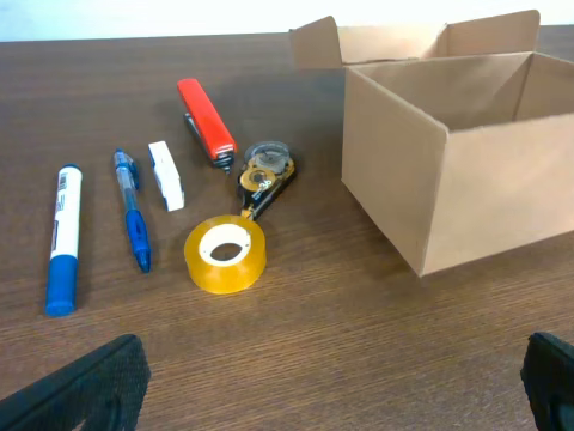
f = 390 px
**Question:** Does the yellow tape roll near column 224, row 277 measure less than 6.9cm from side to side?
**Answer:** Yes

